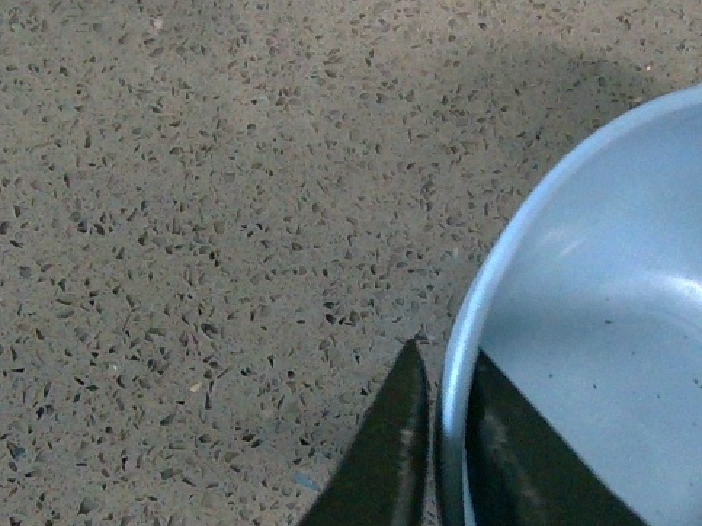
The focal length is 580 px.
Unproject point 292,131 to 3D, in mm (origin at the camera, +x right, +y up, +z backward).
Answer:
(-15, 35, -153)

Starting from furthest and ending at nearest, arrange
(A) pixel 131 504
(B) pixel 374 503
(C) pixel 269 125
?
(C) pixel 269 125, (A) pixel 131 504, (B) pixel 374 503

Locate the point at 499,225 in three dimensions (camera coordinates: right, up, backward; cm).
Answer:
(3.9, 1.0, -15.2)

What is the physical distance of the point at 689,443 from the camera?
13.1 centimetres

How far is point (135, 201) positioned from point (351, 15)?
7.9cm

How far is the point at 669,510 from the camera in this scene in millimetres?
128

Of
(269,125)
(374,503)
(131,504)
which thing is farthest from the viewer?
(269,125)

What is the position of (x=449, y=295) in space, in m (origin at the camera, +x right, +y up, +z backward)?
(0.025, -0.008, -0.147)

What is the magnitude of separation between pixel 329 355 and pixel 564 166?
0.08 metres

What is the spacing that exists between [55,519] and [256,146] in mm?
96

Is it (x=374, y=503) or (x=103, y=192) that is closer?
(x=374, y=503)

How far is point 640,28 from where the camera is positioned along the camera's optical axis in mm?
172

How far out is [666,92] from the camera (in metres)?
0.17

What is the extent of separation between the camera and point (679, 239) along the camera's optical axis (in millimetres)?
125

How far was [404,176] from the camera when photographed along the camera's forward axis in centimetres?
15.3

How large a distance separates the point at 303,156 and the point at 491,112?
0.179ft

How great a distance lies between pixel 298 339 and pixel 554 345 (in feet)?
0.19

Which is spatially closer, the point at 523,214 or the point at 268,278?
the point at 523,214

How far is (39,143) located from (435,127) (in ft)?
0.33

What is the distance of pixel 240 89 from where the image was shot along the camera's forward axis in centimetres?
15.4

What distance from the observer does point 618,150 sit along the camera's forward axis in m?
0.10

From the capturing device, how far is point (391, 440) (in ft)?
0.24
